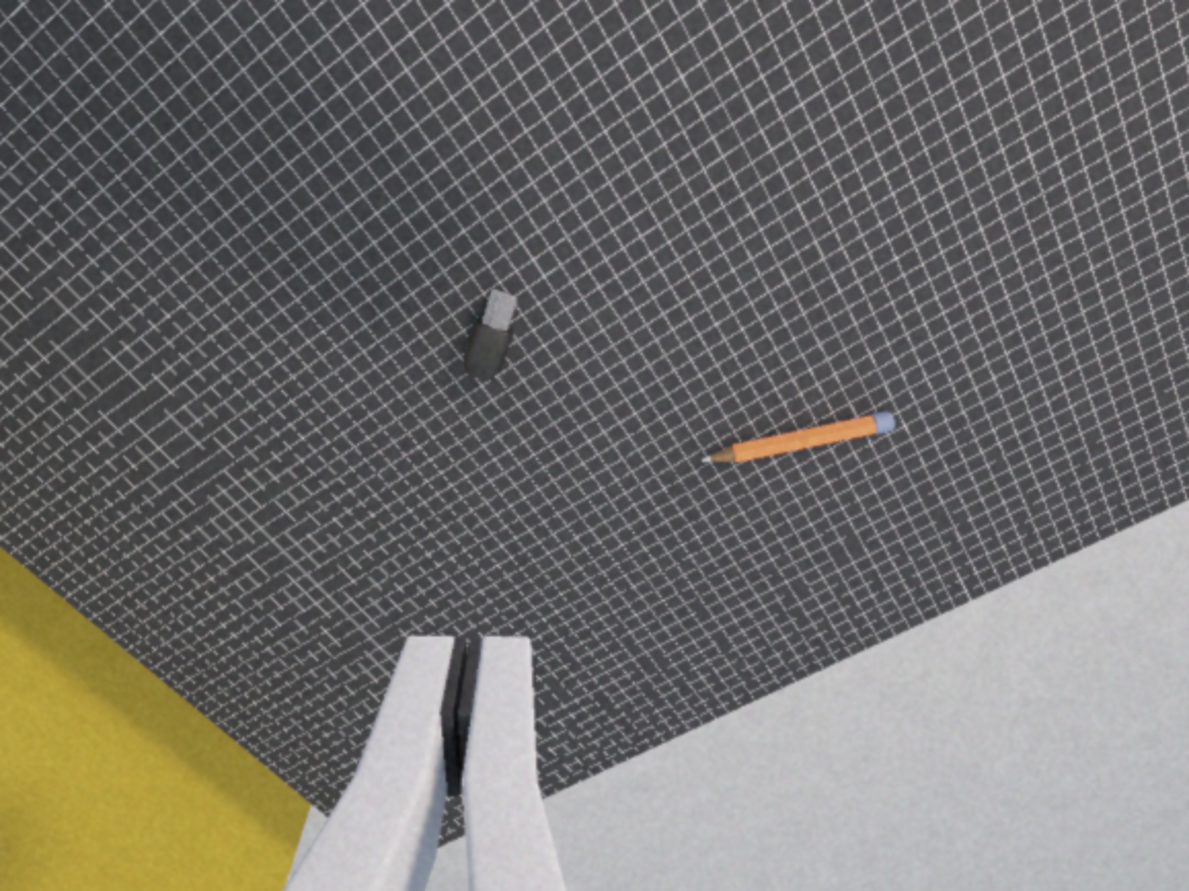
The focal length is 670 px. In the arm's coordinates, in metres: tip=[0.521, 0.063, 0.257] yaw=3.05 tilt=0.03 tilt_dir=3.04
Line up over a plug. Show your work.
Plug: pixel (491, 337)
Going straight down, the gripper lands at: (505, 352)
Error right in the image ≈ -0.006 m
Error up in the image ≈ 0.009 m
Image right, in the arm's axes = (cos(yaw), sin(yaw)) = (cos(3.05), sin(3.05)) = (-0.996, 0.091)
Image up, in the arm's axes = (-sin(yaw), cos(yaw)) = (-0.091, -0.996)
Move = error right × image right + error up × image up = -0.006 × (-0.996, 0.091) + 0.009 × (-0.091, -0.996) = (0.005, -0.010) m
New position = tip + move = (0.521, 0.063) + (0.005, -0.010) = (0.526, 0.053) m
Length of the move = √(0.005² + (-0.010)²) = 0.011 m
Lined up before the move (within 0.02 m)? 0.011 < 0.02, so yes
